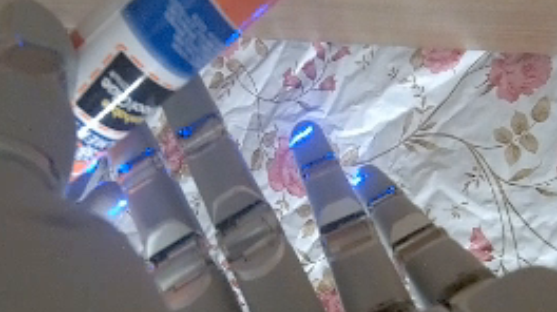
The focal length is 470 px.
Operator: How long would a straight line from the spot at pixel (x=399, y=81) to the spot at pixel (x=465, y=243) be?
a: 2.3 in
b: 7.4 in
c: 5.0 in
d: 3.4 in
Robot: b
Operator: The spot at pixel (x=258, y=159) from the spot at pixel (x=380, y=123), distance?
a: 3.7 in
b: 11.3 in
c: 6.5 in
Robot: c
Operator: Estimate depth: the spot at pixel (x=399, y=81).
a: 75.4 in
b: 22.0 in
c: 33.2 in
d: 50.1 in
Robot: b
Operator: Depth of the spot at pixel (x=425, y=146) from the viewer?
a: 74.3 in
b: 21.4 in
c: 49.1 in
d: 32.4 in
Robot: b
